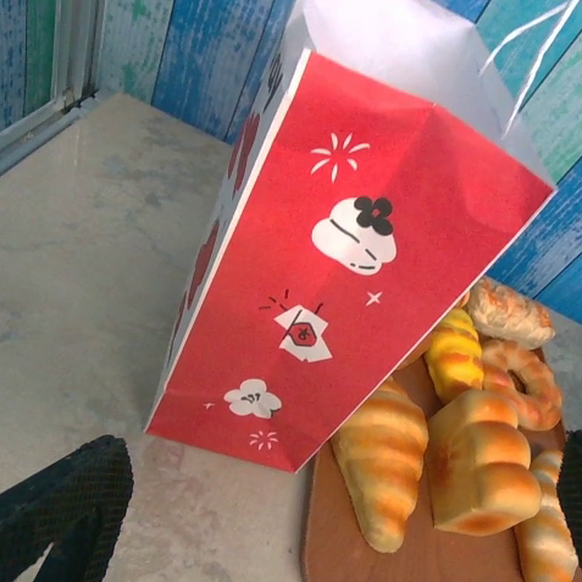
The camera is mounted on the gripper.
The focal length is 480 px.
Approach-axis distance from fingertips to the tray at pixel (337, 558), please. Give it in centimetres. 13.1 cm
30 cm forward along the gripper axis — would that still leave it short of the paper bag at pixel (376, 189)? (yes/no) No
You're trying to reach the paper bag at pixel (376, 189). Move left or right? Right
